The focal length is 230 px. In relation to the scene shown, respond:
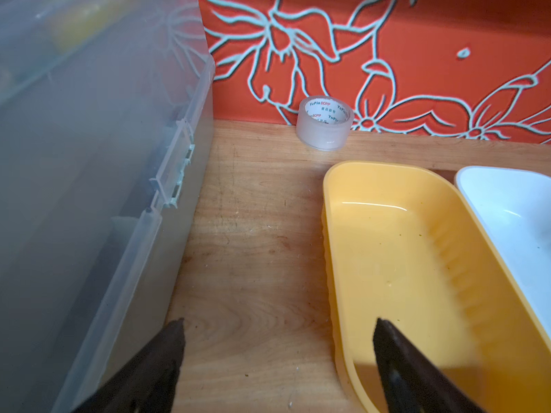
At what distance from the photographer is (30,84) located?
8.7 cm

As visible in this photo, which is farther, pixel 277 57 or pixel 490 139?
pixel 490 139

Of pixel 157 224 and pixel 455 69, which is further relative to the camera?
pixel 455 69

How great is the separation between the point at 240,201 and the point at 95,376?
0.759 feet

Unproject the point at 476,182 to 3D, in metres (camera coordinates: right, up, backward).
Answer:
(0.273, 0.031, -0.311)

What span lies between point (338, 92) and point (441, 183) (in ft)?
0.79

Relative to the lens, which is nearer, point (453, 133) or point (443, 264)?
point (443, 264)

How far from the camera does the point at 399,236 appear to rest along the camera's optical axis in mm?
300

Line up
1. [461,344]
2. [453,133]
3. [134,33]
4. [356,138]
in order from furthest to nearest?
1. [453,133]
2. [356,138]
3. [461,344]
4. [134,33]

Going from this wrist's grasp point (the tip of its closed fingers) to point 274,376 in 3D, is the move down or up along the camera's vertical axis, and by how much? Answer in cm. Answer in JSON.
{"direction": "down", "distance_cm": 9.1}

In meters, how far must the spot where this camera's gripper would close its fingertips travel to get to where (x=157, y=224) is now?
0.11

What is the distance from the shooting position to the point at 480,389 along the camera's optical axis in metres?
0.21

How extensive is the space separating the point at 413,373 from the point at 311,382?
0.17 metres

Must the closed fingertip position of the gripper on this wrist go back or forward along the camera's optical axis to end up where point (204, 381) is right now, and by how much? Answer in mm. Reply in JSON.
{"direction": "forward", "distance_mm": 105}

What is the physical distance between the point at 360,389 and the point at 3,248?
7.50 inches

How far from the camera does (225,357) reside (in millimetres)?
213

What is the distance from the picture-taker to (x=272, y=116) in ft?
1.48

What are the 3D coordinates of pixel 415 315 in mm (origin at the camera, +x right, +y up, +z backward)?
(145, -105, -242)

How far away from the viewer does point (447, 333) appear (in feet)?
0.77

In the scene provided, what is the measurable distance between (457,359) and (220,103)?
1.553 feet

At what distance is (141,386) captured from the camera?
0.227ft

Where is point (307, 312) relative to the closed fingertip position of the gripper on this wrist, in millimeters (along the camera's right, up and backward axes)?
(32, -54, -143)

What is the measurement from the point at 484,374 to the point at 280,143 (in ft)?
1.20

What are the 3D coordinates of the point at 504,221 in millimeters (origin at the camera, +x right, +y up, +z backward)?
(324, -19, -325)

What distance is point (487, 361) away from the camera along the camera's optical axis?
214mm

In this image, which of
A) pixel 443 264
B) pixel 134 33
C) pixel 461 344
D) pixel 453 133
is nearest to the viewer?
pixel 134 33

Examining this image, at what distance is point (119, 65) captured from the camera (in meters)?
0.14
